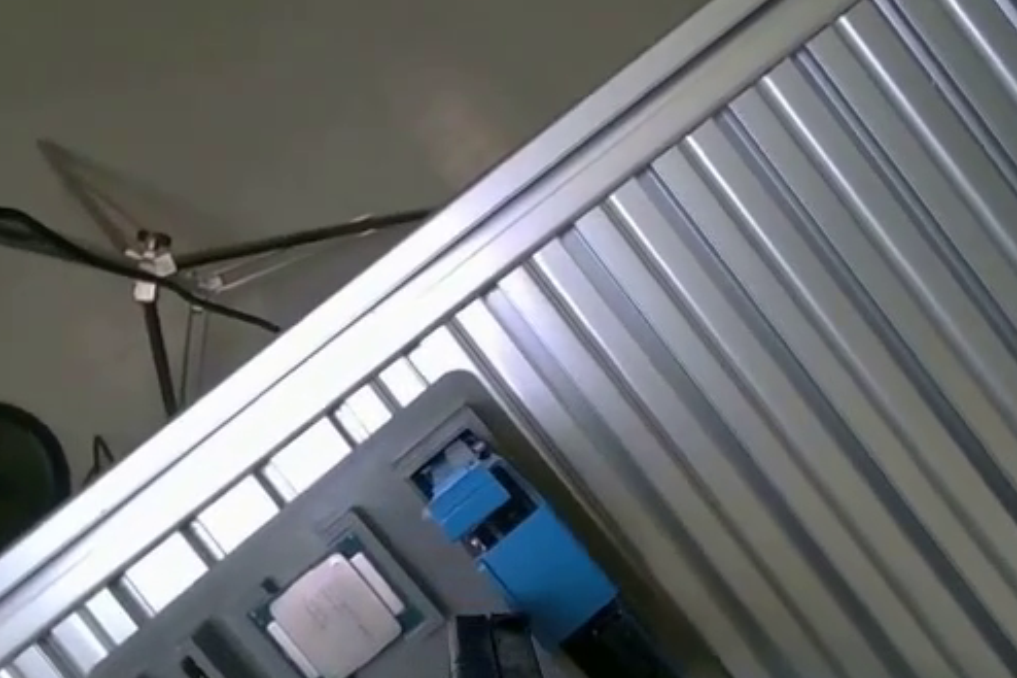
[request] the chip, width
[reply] 43 millimetres
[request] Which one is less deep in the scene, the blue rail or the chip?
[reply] The blue rail
